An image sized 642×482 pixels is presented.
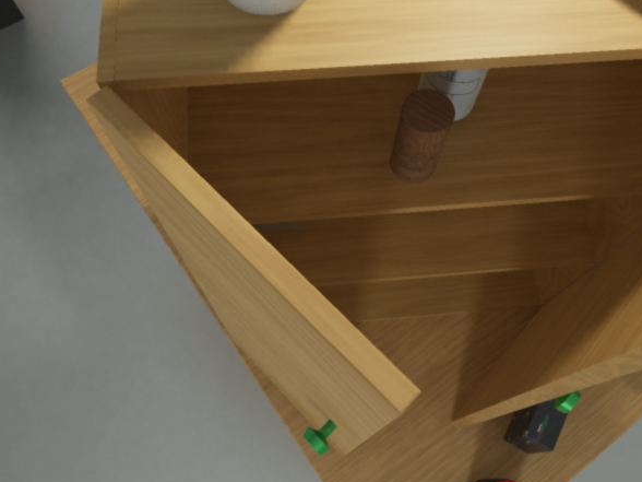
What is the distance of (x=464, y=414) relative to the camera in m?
0.733

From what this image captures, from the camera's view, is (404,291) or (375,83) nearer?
(375,83)

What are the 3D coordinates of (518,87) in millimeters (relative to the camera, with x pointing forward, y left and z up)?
(540, -186, 145)

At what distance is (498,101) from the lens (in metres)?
0.534

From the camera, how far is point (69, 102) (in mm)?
1742

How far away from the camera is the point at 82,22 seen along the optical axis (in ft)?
6.095

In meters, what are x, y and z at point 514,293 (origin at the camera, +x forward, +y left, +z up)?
(0.859, -0.292, -0.079)

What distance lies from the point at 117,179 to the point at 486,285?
3.815 feet

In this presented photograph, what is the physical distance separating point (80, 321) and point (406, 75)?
1.229 metres

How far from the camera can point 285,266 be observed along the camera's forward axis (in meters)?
0.270

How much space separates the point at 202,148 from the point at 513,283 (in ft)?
1.809

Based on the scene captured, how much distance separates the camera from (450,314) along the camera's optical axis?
856 mm

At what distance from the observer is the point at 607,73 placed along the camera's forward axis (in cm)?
54.7

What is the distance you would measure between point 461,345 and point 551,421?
0.549ft

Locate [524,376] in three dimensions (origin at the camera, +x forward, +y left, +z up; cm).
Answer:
(56.9, -20.3, -13.5)

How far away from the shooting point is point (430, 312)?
84.8 cm

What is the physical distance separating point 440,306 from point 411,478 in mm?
242

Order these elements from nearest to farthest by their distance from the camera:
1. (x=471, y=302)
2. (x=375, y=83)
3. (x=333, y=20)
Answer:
(x=333, y=20), (x=375, y=83), (x=471, y=302)

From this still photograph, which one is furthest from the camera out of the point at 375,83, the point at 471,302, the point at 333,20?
the point at 471,302

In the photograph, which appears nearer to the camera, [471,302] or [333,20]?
[333,20]

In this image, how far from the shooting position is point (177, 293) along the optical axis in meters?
1.518

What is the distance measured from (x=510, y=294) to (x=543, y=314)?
77 mm

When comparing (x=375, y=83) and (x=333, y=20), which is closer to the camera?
(x=333, y=20)
